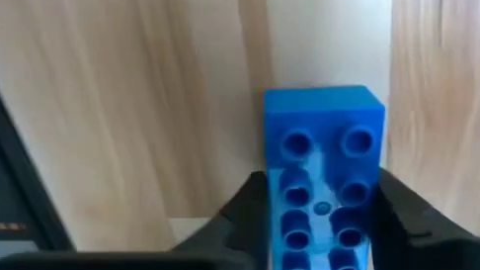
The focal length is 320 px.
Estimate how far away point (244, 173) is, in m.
0.11
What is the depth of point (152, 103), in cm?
10.5
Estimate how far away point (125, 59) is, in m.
0.10
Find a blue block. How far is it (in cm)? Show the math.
Location: (322, 121)
Edges: (270, 188), (376, 184)
Size in pixels = √((376 - 270)² + (188 - 184)²) = 106 px
Real size ≈ 2.8 cm
Depth = focal length × real size / size in pixels = 320 × 2.8 / 106 = 8.5 cm
